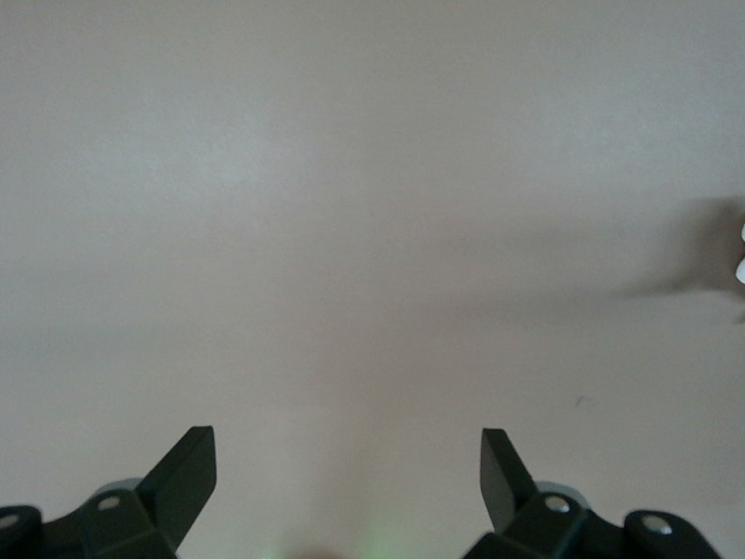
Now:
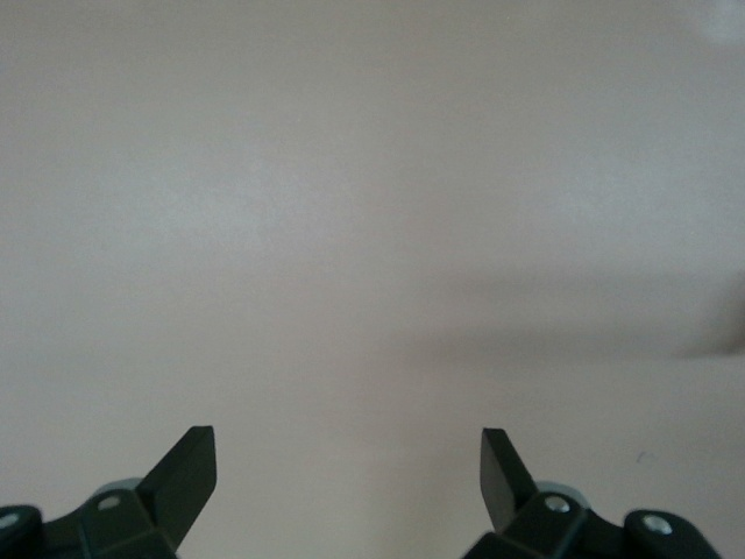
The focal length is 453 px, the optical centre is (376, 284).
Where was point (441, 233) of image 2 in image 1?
[357, 167]
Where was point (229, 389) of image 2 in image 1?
[145, 342]
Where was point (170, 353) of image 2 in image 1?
[79, 307]
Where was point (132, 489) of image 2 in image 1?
on the gripper
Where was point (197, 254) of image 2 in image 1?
[95, 200]
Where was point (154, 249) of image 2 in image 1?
[48, 196]
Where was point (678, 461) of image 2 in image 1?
[618, 405]
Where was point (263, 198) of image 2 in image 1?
[160, 135]
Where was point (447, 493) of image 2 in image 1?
[378, 442]
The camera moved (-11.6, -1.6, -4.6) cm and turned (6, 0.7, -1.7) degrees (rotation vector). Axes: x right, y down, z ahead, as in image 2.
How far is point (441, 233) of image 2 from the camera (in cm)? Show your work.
In image 1: (357, 167)
Lens distortion: small
Without the rotation = (357, 167) rotated by (-6, -0.7, 1.7) degrees = (355, 216)
Parallax in x = 355 - 441 = -86 px
Pixels from centre = 355 - 376 = -21 px
Depth = (focal length × move right - pixels from centre × move ahead) / parallax = (453 × (-11.6) - (-21) × (-4.6)) / (-86) = (-5254.8 - 96.6) / (-86) = -5351.4 / (-86) = 62.2 cm
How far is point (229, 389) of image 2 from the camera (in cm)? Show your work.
In image 1: (145, 342)
Lens distortion: small
Without the rotation = (145, 342) rotated by (-6, -0.7, 1.7) degrees = (131, 384)
Parallax in x = 131 - 229 = -98 px
Pixels from centre = 131 - 376 = -245 px
Depth = (focal length × move right - pixels from centre × move ahead) / parallax = (453 × (-11.6) - (-245) × (-4.6)) / (-98) = (-5254.8 - 1127) / (-98) = -6381.8 / (-98) = 65.1 cm
